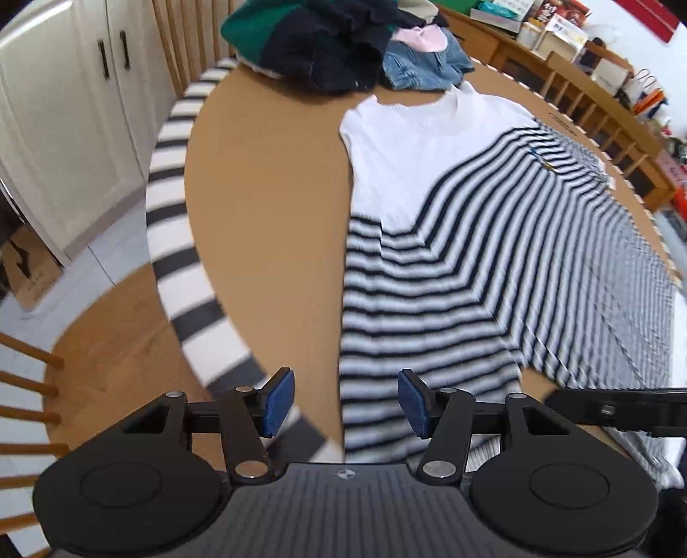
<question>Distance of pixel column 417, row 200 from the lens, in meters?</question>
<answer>0.255 meters from the camera.</answer>
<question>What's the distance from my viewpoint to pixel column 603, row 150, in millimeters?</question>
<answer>711 millimeters, roughly.</answer>
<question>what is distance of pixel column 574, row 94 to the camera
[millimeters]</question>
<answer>664 millimeters from the camera.</answer>
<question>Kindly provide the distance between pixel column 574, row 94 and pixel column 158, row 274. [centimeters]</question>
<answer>Straight line: 114.6 centimeters.</answer>
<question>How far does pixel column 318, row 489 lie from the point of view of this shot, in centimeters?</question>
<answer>I'd estimate 5.2 centimeters.</answer>
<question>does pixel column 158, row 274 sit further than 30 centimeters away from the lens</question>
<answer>no</answer>
